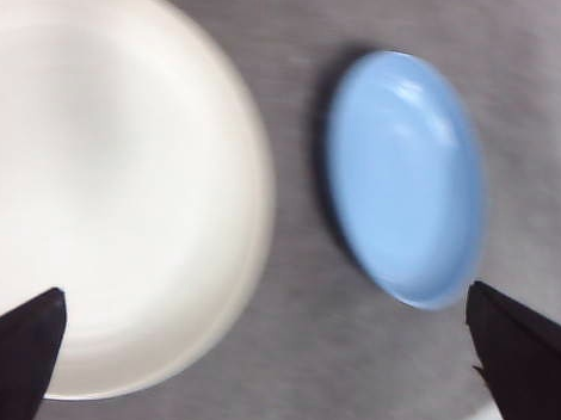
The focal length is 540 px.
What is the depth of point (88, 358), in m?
0.263
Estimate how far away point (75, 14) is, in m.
0.282
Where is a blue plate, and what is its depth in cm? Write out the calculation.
Location: (406, 175)
Endpoints: (398, 53), (398, 300)
Apparent size = 300 - 53 = 247 px
True size ≈ 19.3 cm
Depth = focal length · true size / apparent size = 540 · 19.3 / 247 = 42.2 cm
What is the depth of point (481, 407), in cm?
49.9
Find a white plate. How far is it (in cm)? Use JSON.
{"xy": [59, 171], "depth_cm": 27.0}
